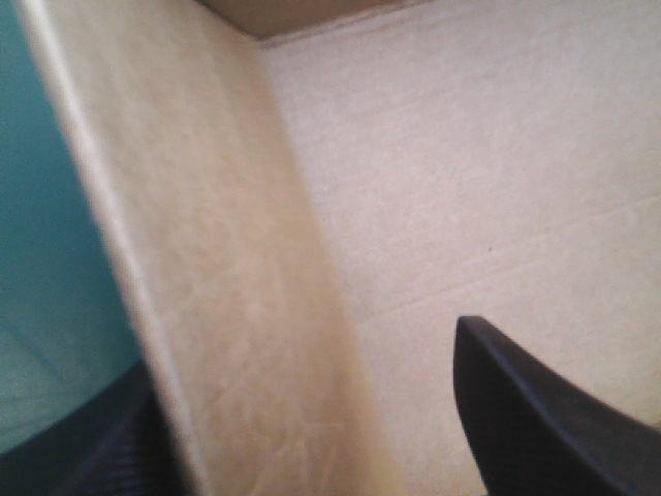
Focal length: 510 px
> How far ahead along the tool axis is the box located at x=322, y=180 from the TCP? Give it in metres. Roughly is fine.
0.08
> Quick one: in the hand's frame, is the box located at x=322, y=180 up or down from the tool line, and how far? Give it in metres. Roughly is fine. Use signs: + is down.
-0.02
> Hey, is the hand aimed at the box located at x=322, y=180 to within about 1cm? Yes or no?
No
